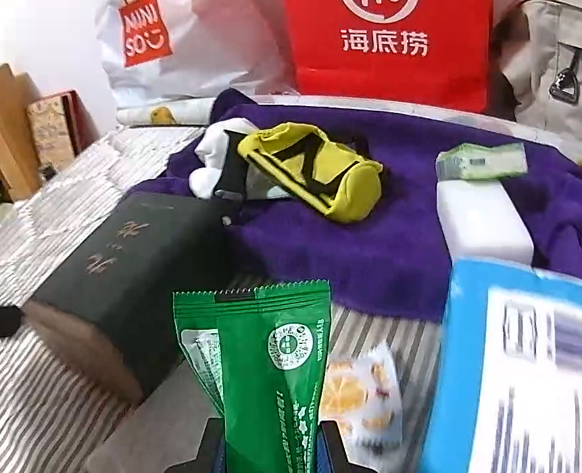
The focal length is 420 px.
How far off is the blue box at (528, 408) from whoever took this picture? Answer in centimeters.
around 13.1 centimeters
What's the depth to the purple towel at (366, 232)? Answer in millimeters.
around 305 millimeters
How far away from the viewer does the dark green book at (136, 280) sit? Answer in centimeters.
around 21.1 centimeters
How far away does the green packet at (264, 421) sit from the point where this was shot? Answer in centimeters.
around 10.8 centimeters
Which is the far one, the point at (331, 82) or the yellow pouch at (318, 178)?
the point at (331, 82)
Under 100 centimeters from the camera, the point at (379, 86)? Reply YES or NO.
YES
